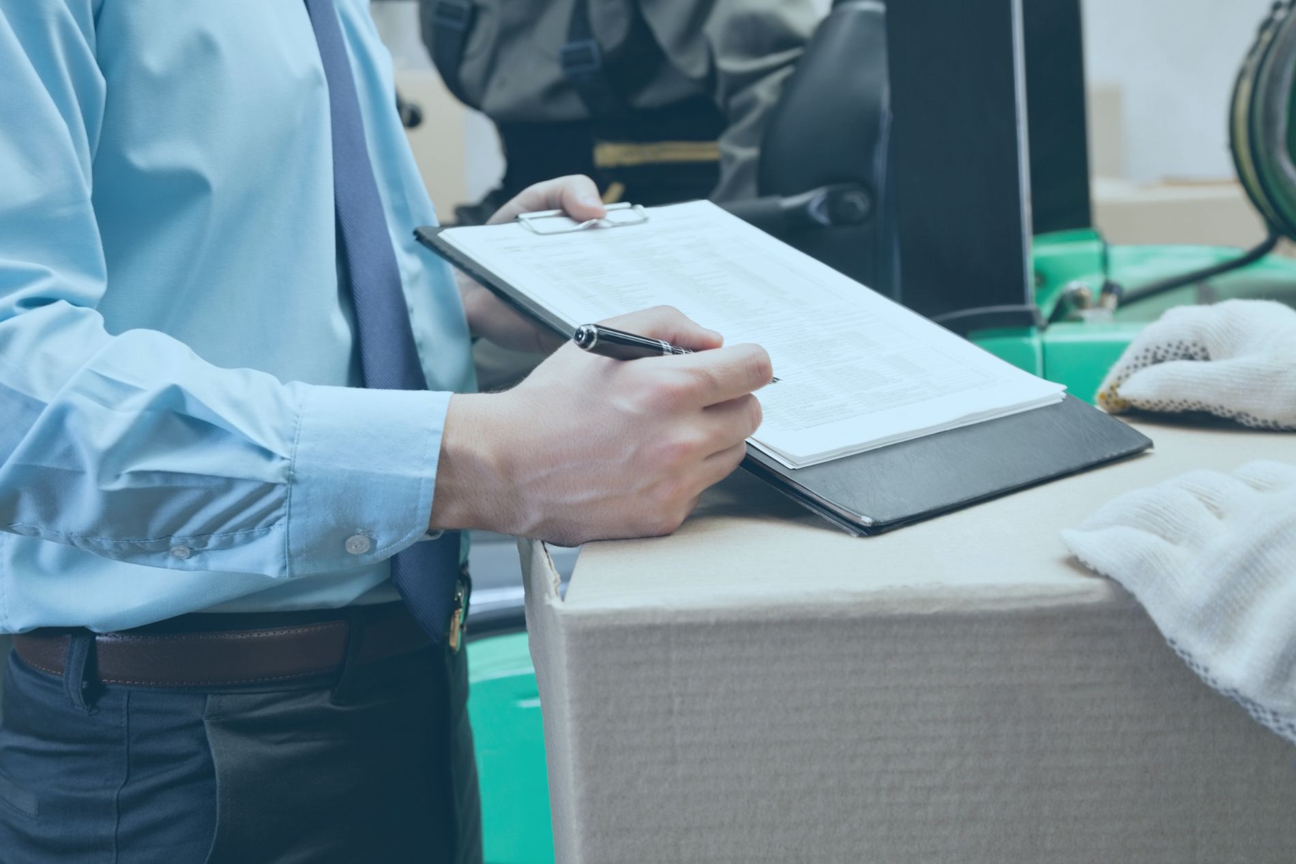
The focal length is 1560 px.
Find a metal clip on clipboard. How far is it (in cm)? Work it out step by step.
Location: (571, 224)
Edges: (518, 221), (647, 214)
Span in pixels = sqrt((647 - 518)^2 + (221 - 214)^2) = 129 px
Real span ≈ 8.0 cm
Distance from the camera = focal length * real span / span in pixels = 1560 * 8.0 / 129 = 96.7 cm
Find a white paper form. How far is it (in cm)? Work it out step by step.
Location: (774, 310)
Edges: (447, 233), (1059, 398)
Span in pixels = sqrt((1059 - 447)^2 + (398 - 233)^2) = 634 px
Real span ≈ 35.0 cm
Distance from the camera = focal length * real span / span in pixels = 1560 * 35.0 / 634 = 86.1 cm
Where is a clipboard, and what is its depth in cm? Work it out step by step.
Location: (892, 465)
Edges: (415, 231), (1146, 449)
Span in pixels = sqrt((1146 - 415)^2 + (449 - 231)^2) = 763 px
Real span ≈ 38.1 cm
Distance from the camera = focal length * real span / span in pixels = 1560 * 38.1 / 763 = 77.9 cm
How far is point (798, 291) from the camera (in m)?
0.90
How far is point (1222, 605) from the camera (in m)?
0.63
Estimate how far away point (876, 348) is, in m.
0.86
